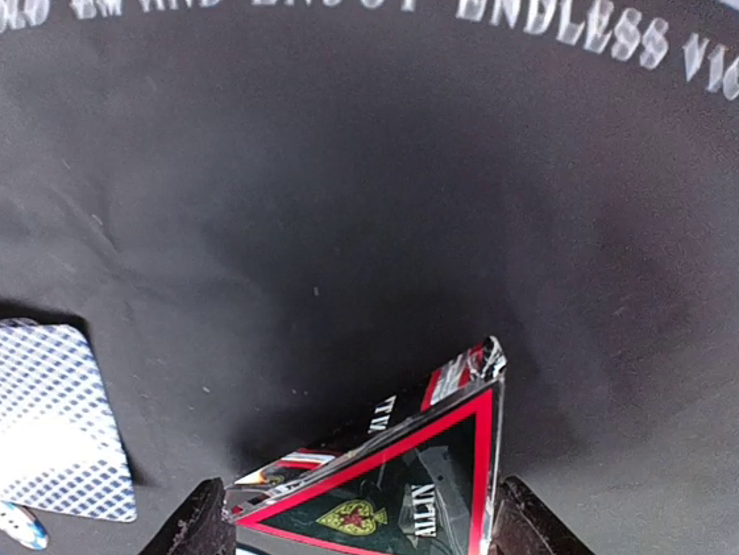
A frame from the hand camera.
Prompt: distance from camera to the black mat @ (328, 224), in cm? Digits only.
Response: 7.8

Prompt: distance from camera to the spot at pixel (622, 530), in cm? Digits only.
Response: 11.3

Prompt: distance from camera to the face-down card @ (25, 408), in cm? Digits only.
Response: 9.2

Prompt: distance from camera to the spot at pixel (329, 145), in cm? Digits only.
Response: 7.3

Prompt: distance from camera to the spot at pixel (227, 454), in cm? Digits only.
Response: 10.1

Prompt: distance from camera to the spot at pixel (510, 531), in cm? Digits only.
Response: 6.9

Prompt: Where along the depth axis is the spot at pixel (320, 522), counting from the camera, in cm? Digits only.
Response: 8.0

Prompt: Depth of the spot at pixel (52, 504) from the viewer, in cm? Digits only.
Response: 9.9

